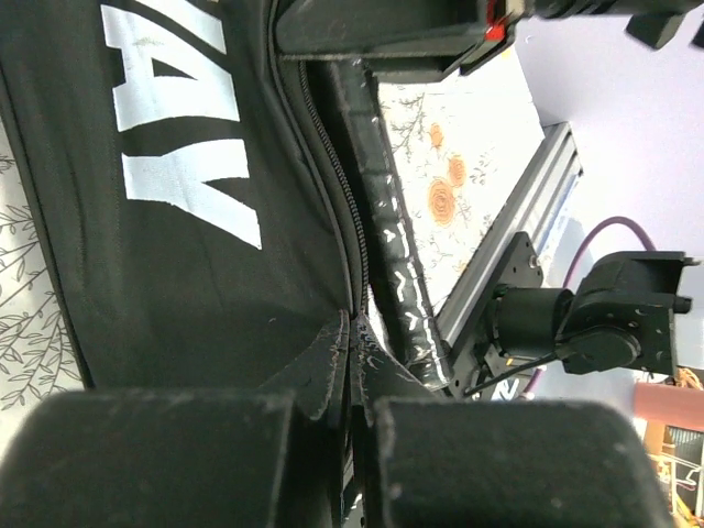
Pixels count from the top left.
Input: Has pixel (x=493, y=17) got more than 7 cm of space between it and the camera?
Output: yes
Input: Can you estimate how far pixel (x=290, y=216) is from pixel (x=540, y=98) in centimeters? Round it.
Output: 50 cm
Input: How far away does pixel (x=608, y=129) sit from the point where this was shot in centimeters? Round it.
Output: 54 cm
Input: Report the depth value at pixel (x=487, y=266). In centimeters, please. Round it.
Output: 41 cm
